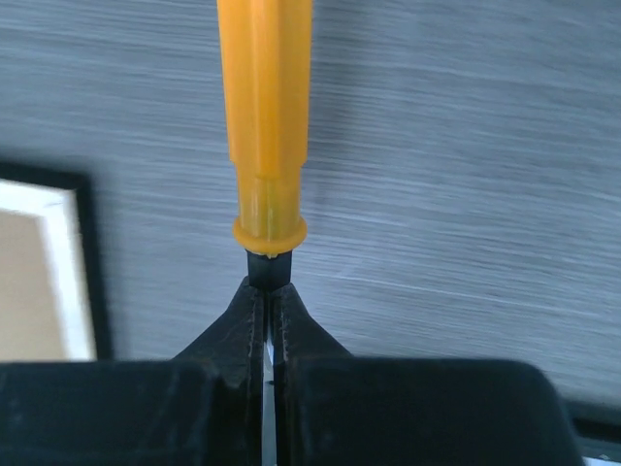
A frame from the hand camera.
distance camera to the spot at <333, 275> (cm) = 20.4
distance camera to the spot at <346, 372> (cm) = 3.4
distance camera to the spot at <196, 55> (cm) = 16.1
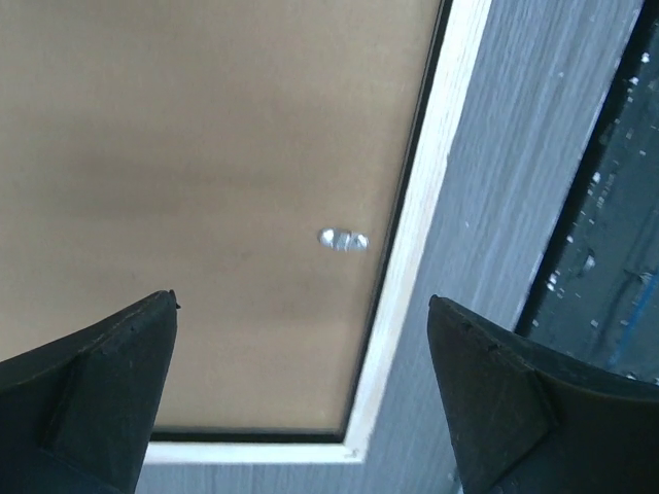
distance camera to the spot at <576, 350> (cm) = 27.2
distance camera to the spot at <424, 23> (cm) = 17.8
distance camera to the spot at <381, 171> (cm) = 19.9
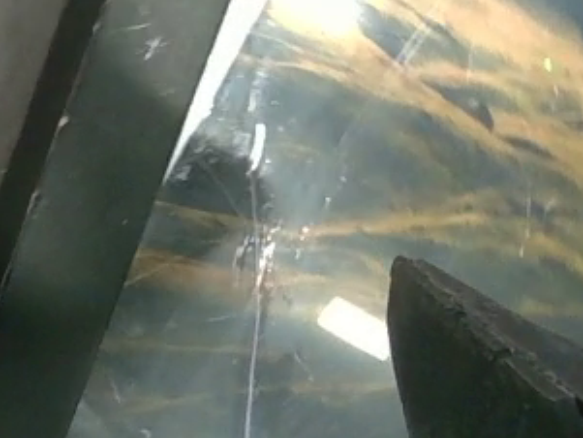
distance camera to the spot at <341, 0> (cm) = 17.0
distance camera to the spot at <421, 88> (cm) = 18.7
distance camera to the spot at <144, 66> (cm) = 13.4
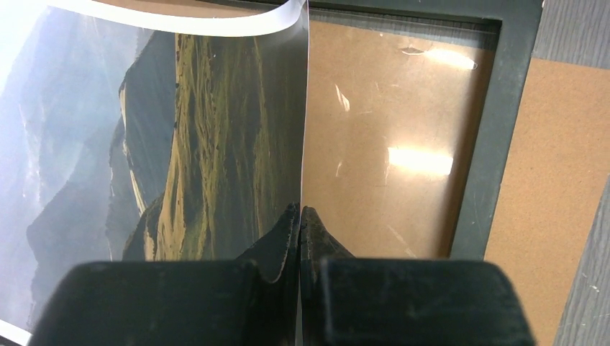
distance camera to the spot at <344, 29> (cm) = 22.3
distance camera to the spot at <188, 115> (cm) = 23.8
distance camera to the spot at <102, 47> (cm) = 24.9
